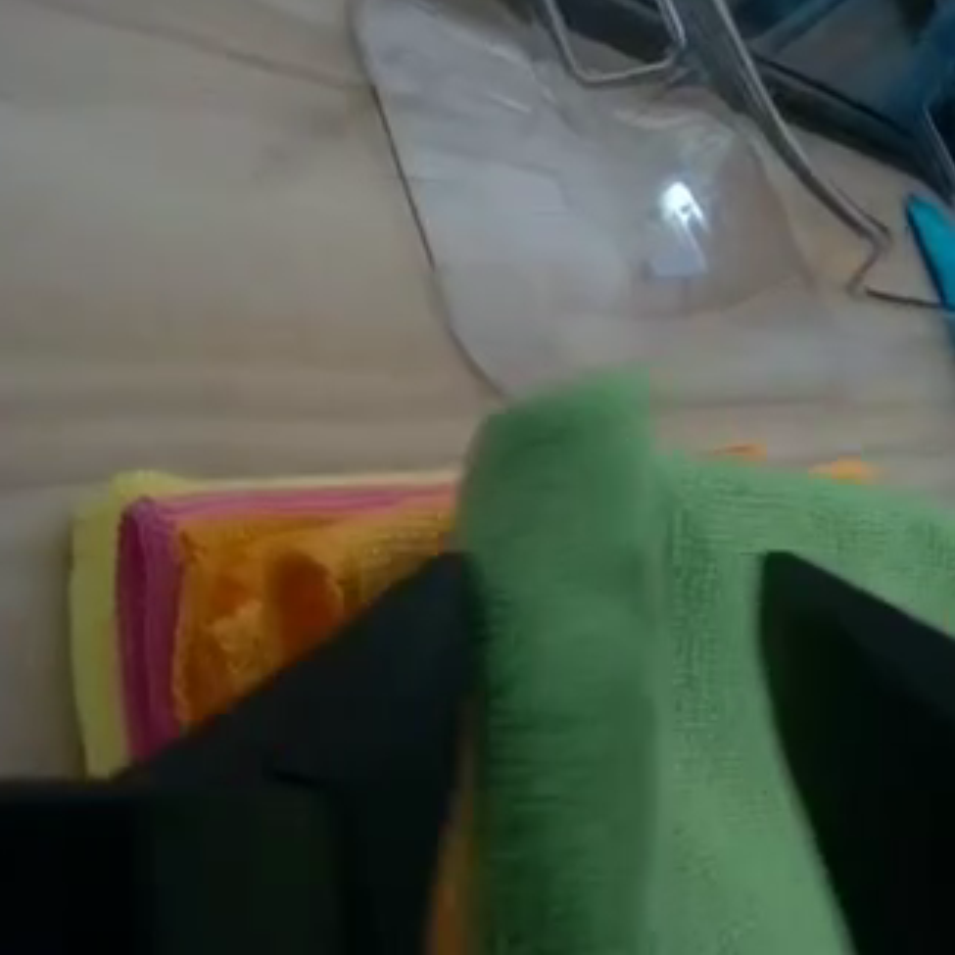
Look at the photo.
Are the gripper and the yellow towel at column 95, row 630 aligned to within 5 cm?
Nope.
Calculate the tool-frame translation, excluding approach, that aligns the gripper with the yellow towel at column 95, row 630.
8.4 cm left and 2.9 cm down.
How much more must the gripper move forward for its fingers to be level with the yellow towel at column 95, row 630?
Approximately 4.0 cm.
